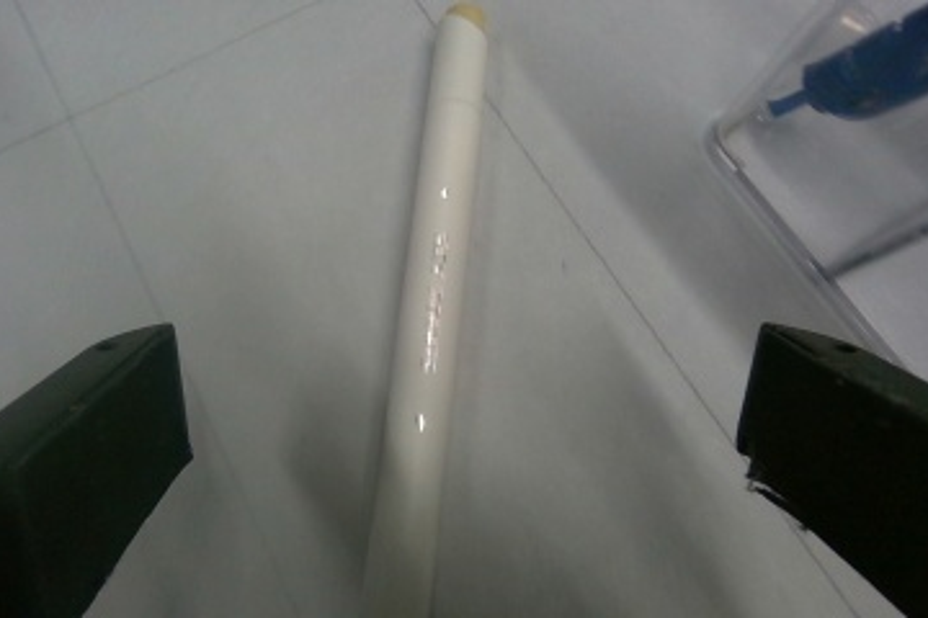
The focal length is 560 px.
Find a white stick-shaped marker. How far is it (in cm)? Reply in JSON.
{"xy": [424, 379], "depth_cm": 11.0}
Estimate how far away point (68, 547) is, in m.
0.061
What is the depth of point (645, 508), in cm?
11.2
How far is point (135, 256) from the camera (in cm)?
12.9
